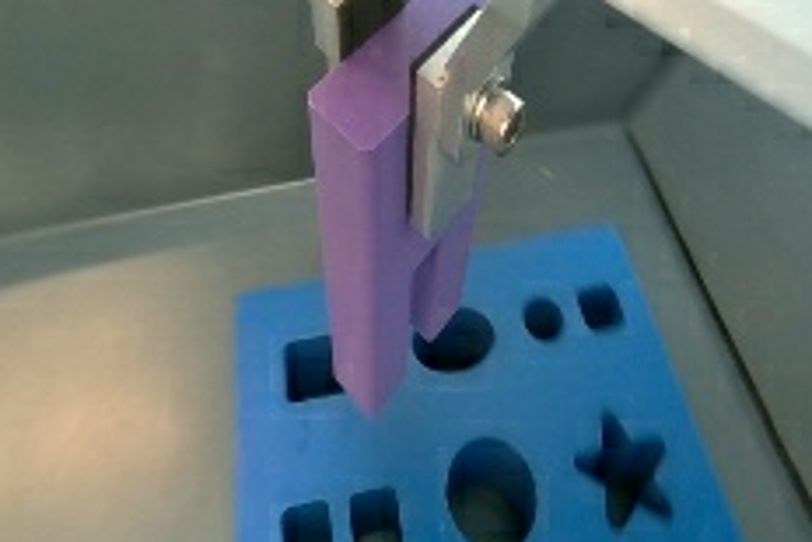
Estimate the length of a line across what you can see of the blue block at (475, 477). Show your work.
Physical size ≈ 22.8 cm
Edges: (236, 477), (712, 477)
Size in the image = 712 - 236 = 476 px
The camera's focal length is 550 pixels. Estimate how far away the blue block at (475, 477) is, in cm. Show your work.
Distance = focal length × physical size / size in the image = 550 × 22.8 / 476 = 26.3 cm
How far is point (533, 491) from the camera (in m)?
0.263
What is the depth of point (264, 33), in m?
0.369
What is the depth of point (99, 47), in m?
0.356
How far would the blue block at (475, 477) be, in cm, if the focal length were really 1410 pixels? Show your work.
Distance = focal length × physical size / size in the image = 1410 × 22.8 / 476 = 67.5 cm
